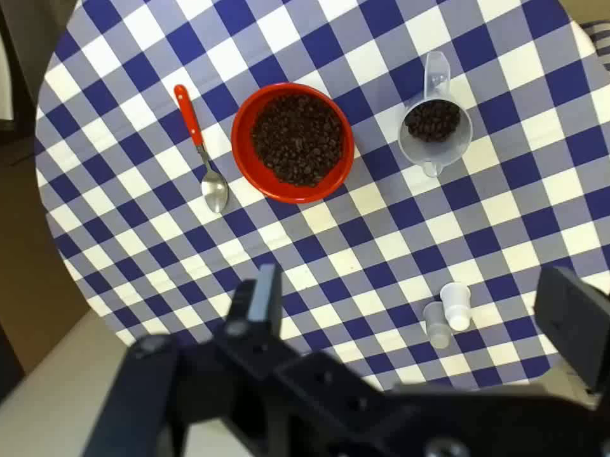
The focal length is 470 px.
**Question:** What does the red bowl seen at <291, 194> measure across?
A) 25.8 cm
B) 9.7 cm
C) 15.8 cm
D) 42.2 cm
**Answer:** C)

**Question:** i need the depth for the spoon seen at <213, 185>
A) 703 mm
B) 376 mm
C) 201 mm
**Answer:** A)

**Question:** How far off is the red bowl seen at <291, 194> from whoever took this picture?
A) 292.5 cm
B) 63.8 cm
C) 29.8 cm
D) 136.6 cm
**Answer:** B)

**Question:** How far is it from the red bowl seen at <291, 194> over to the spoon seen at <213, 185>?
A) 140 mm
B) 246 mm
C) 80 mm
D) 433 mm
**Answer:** A)

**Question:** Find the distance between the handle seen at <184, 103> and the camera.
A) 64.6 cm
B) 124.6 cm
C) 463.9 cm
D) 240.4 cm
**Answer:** A)

